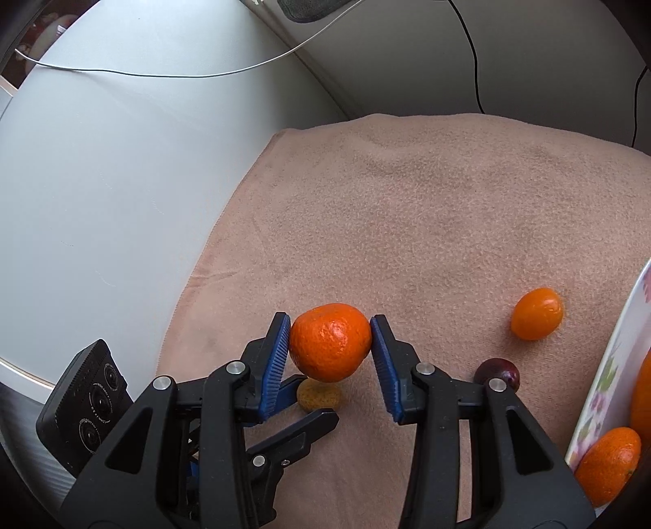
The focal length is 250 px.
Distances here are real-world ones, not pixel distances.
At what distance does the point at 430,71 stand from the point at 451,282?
0.29 m

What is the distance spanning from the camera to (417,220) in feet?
0.51

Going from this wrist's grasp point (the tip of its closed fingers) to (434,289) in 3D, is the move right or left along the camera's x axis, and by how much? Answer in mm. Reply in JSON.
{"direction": "right", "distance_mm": 60}

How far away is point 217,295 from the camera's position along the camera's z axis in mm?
254

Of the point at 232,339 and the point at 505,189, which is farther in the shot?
the point at 232,339

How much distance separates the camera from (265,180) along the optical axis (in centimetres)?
29.2

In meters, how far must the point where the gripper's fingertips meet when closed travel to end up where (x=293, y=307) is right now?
0.06

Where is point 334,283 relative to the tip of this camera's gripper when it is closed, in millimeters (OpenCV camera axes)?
(4, -18, 46)

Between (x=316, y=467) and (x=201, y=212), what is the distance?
0.30m

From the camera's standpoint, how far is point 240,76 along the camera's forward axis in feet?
0.88

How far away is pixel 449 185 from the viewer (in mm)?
149

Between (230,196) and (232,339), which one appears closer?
(232,339)

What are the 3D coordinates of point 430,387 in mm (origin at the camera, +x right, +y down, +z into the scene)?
(32, 41, 66)

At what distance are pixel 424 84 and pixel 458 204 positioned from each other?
24.7cm

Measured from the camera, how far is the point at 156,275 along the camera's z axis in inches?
10.28

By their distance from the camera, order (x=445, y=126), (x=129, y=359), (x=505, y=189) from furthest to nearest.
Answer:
(x=129, y=359) → (x=445, y=126) → (x=505, y=189)

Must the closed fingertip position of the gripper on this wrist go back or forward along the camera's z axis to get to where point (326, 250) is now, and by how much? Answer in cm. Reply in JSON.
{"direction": "forward", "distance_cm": 6.2}

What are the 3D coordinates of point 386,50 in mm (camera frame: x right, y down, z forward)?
(79, -276, 244)

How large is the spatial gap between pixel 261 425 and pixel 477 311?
6.68 inches

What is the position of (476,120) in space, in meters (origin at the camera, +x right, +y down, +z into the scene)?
(0.120, -0.110, 0.154)

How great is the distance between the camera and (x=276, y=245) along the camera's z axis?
9.02 inches

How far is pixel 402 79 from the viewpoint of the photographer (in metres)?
0.28

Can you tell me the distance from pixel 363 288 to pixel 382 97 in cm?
33.3

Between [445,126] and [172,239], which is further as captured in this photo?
[172,239]

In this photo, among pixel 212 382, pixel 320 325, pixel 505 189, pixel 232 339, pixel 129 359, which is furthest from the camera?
pixel 129 359

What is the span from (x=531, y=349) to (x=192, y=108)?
0.39 metres

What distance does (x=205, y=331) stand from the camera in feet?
0.79
